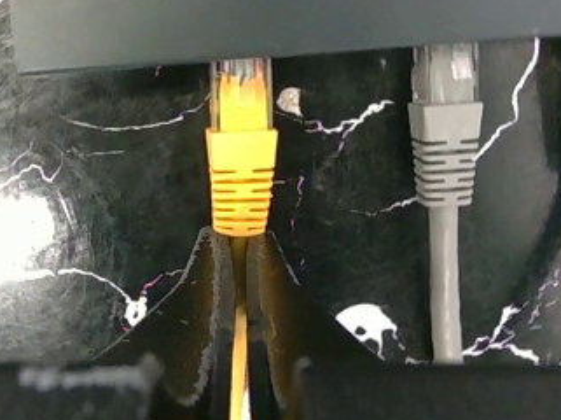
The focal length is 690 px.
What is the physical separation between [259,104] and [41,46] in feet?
0.14

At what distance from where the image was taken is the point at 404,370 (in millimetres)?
36

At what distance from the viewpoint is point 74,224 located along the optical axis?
146 mm

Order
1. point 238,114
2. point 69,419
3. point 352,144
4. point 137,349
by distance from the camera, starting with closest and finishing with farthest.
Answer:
point 69,419, point 137,349, point 238,114, point 352,144

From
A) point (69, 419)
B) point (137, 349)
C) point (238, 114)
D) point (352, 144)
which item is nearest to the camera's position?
point (69, 419)

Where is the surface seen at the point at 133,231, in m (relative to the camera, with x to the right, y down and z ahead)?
(-0.032, 0.005, 0.149)

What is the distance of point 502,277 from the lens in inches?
6.70

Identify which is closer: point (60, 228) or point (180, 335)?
point (180, 335)

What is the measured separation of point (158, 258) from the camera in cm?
15.1

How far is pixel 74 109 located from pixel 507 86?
0.10 meters

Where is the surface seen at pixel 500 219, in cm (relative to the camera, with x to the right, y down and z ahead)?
(5.3, 0.2, 16.7)

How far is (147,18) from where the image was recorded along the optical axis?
116 millimetres

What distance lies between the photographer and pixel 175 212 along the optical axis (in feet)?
0.49

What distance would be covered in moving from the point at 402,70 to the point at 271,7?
0.04 meters

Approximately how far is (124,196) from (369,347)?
0.255 feet

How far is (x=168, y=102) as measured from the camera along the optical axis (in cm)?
14.5

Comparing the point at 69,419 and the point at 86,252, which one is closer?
the point at 69,419

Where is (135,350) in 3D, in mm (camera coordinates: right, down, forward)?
(-18, 17, 84)

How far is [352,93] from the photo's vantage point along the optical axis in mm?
153

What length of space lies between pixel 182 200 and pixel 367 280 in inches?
1.87

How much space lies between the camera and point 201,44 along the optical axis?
0.391 ft
